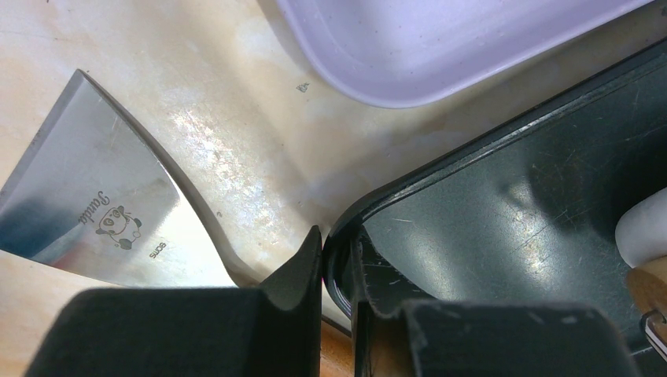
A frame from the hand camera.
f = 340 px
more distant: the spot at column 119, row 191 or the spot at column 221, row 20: The spot at column 119, row 191
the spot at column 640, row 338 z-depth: 0.21 m
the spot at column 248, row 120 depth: 0.12 m
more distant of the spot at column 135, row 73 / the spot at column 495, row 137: The spot at column 495, row 137
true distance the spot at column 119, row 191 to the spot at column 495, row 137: 0.15 m
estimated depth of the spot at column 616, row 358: 0.03 m
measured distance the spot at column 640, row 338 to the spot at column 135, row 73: 0.31 m
